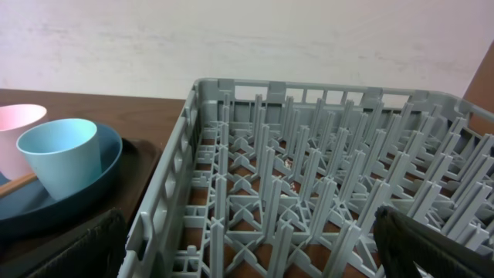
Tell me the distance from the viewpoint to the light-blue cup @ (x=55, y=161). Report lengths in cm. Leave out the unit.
26.1
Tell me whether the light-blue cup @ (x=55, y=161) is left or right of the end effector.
left
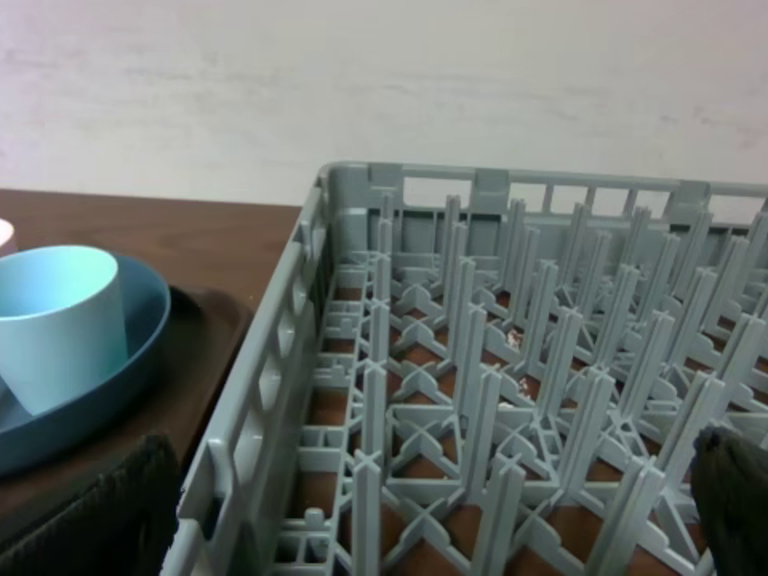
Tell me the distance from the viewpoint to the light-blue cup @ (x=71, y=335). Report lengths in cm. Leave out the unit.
27.1
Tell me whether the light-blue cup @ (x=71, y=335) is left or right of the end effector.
left
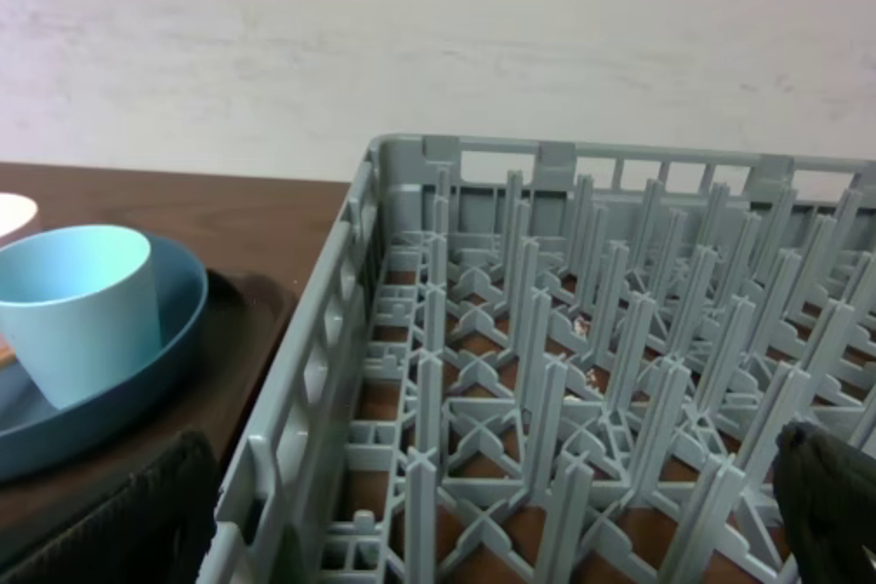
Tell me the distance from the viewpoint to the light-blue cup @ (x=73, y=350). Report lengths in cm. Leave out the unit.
27.3
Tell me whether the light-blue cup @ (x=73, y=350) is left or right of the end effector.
left
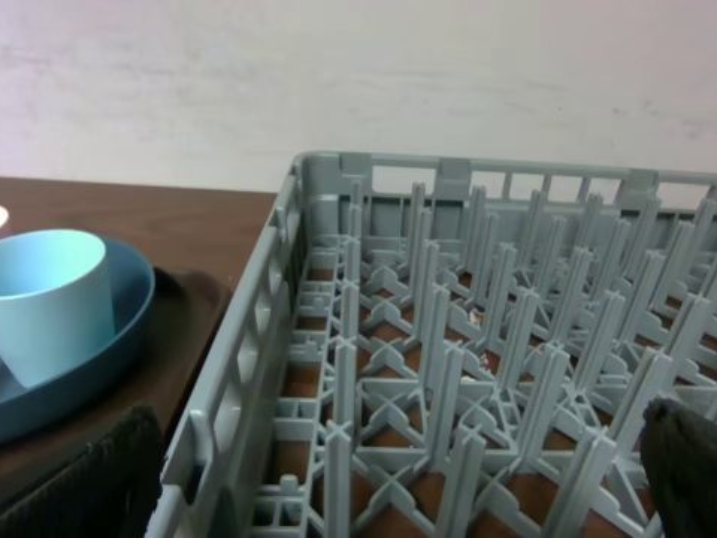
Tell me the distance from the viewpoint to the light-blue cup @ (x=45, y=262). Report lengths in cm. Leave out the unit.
30.7
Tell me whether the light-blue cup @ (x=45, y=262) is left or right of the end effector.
left
